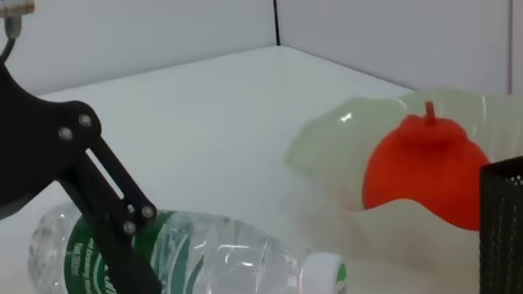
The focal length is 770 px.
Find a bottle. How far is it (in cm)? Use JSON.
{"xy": [186, 269], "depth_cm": 40.4}
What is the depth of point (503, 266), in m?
0.33
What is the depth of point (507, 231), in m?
0.32
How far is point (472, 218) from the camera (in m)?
0.47
